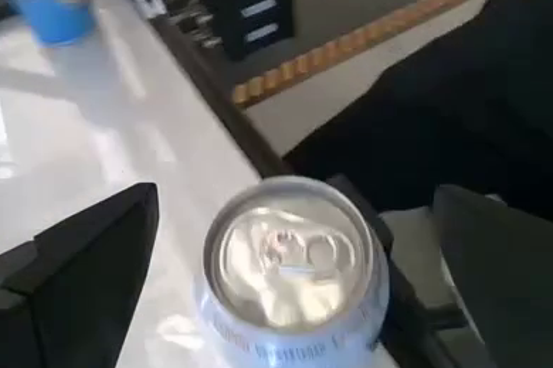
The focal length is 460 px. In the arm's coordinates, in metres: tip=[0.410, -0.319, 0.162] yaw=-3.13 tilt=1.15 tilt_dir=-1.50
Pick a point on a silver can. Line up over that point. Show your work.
Silver can: pixel (292, 275)
Where the gripper would land: (313, 279)
Gap right in the picture: about -0.006 m
Gap up in the picture: about 0.001 m
Picture right, in the arm's axes = (cos(yaw), sin(yaw)) = (cos(-3.13), sin(-3.13)) = (-1.000, -0.012)
Picture up, in the arm's axes = (-sin(yaw), cos(yaw)) = (0.012, -1.000)
Move = gap right * picture right + gap up * picture up = -0.006 * (-1.000, -0.012) + 0.001 * (0.012, -1.000) = (0.006, -0.001) m
Goal = tip + move = (0.410, -0.319) + (0.006, -0.001) = (0.416, -0.320) m
Distance to move = sqrt(0.006^2 + (-0.001)^2) = 0.006 m
Lined up already (within 0.02 m)? 0.006 < 0.02, so yes
